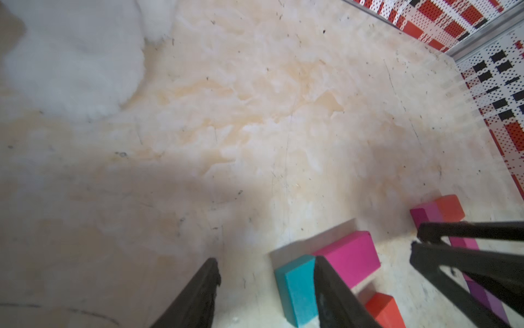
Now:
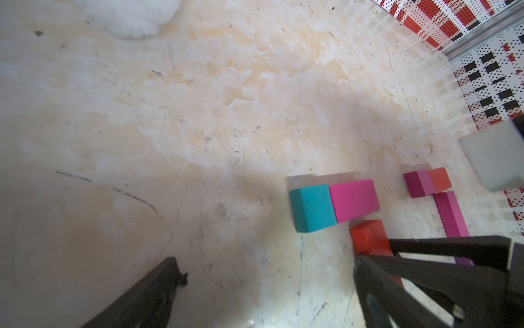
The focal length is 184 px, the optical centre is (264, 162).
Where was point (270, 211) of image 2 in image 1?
[255, 293]
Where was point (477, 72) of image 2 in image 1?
[488, 72]
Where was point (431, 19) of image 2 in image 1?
[433, 21]
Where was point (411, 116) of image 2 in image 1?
[416, 137]
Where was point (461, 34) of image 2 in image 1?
[468, 33]
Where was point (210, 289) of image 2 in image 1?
out of view
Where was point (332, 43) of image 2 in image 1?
[323, 72]
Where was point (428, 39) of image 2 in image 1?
[432, 42]
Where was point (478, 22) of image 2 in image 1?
[486, 20]
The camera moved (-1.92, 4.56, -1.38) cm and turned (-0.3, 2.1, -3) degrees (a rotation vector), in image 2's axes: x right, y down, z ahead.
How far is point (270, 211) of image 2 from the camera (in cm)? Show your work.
Same point in image 1: (255, 293)
Lens distortion: small, but non-square pixels can throw off triangulation
Depth by eye ~ 13.5 cm
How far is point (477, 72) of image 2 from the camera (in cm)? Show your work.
Same point in image 1: (488, 72)
Lens distortion: small, but non-square pixels can throw off triangulation
Depth by eye ~ 53.3 cm
